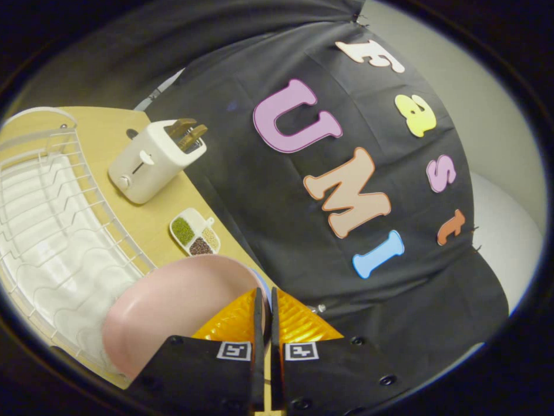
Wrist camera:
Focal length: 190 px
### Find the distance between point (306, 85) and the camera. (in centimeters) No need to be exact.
Roughly 62 centimeters.

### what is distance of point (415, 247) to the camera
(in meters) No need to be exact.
I'd estimate 0.80 meters.

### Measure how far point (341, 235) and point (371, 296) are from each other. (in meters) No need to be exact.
Close to 0.52 meters.

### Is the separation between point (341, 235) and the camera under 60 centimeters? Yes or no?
no

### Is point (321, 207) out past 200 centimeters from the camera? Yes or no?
no

